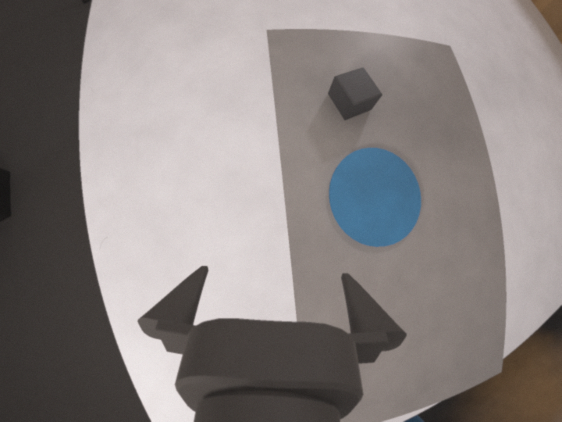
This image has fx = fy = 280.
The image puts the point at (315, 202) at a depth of 9.8 in.
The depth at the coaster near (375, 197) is 9.8 in.
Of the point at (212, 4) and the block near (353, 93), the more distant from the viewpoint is the point at (212, 4).
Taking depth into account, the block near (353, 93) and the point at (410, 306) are 8.3 in apart.
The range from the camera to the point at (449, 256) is 9.8 in.
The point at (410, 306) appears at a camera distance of 9.5 in.
